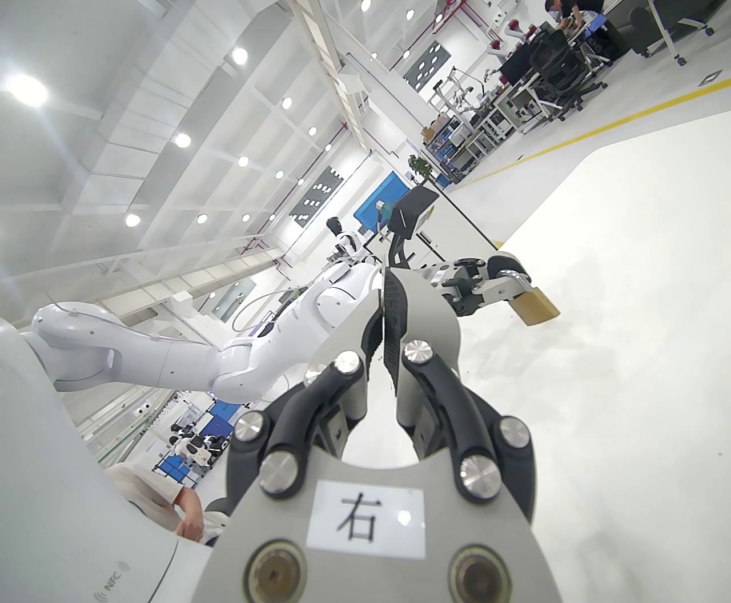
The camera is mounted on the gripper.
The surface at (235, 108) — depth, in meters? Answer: 3.750 m
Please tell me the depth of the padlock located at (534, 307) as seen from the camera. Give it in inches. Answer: 11.3 in
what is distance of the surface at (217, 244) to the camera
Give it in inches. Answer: 216.7 in
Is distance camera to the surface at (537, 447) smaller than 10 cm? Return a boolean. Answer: False
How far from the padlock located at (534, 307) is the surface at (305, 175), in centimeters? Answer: 649.8 cm
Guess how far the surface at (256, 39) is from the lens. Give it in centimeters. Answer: 319.7 cm
